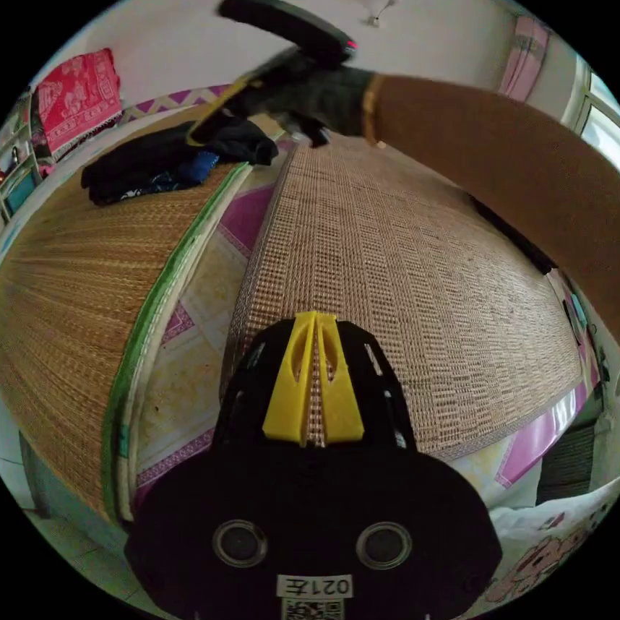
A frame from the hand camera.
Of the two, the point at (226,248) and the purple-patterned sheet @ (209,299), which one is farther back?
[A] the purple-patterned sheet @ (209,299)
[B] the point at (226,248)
B
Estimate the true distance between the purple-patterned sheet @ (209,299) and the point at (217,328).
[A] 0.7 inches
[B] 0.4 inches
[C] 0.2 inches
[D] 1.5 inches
D
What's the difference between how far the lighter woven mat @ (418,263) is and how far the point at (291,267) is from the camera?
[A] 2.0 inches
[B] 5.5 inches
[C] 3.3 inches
A
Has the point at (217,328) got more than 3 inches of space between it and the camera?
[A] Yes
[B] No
A
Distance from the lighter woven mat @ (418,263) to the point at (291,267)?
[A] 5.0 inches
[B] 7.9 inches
B
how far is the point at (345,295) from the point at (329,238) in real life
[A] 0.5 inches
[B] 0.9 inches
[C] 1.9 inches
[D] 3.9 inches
D
